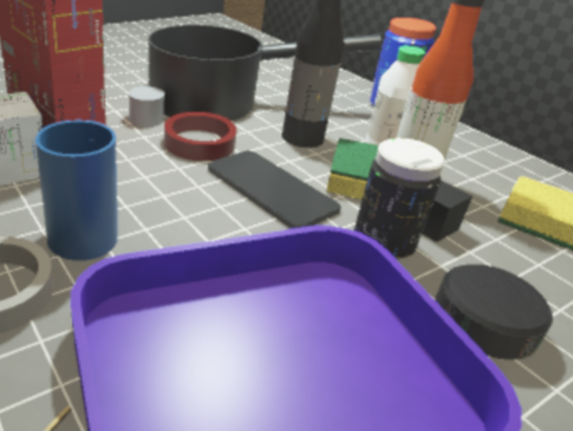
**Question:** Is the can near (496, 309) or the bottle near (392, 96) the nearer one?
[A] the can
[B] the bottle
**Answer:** A

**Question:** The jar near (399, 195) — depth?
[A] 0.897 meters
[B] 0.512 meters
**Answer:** B

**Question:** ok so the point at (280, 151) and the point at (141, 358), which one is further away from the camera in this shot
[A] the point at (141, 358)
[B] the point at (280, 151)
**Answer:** B

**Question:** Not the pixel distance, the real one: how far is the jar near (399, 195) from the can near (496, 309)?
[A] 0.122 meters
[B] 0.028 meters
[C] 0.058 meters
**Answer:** A

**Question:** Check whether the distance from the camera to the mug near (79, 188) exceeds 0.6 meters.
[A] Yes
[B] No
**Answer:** B

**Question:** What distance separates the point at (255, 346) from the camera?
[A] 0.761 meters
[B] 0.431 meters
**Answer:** B

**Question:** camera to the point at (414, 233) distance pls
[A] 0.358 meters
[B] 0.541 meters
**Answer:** B

